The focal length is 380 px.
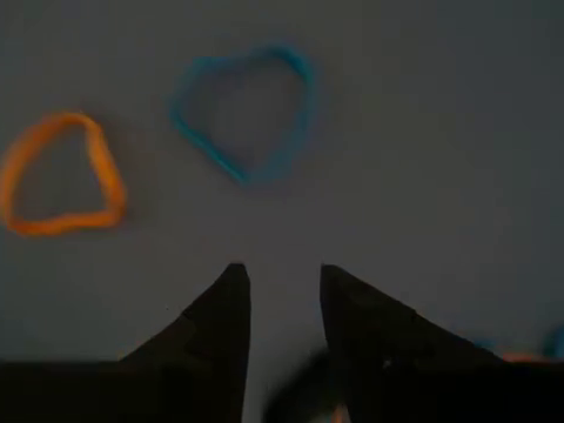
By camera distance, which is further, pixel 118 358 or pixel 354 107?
pixel 118 358

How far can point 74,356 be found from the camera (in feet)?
0.62

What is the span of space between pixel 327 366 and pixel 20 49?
0.20 m

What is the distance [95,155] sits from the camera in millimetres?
157

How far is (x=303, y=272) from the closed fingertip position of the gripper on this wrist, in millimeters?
77

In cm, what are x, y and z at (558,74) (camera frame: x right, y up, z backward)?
(11.7, 5.8, -17.1)

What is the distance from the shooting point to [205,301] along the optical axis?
0.08 meters

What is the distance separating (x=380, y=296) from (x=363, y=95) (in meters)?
0.11

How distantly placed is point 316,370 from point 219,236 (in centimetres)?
8.9

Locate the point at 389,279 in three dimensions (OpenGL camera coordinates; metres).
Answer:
(0.052, -0.033, -0.190)

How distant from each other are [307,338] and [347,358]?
11.8 centimetres

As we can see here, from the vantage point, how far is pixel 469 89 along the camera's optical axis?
0.555ft

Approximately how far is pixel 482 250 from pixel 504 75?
0.08 metres

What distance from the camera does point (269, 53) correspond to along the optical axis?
15.9 cm

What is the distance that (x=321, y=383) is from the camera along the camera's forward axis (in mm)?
200

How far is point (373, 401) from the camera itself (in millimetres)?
71

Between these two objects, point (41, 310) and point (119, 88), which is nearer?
point (119, 88)

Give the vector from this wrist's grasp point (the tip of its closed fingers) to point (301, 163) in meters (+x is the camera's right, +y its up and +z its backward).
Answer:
(0.007, 0.041, -0.062)

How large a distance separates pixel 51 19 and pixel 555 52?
0.689 ft

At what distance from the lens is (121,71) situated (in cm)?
15.6

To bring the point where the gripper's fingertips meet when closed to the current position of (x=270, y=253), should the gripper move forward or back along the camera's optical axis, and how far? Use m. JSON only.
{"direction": "forward", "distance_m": 0.072}

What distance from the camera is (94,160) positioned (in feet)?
0.52

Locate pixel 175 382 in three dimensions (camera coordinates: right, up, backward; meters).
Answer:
(-0.010, -0.016, -0.035)

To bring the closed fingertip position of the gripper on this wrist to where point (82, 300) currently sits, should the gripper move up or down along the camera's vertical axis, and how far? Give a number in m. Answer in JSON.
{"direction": "down", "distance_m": 0.024}
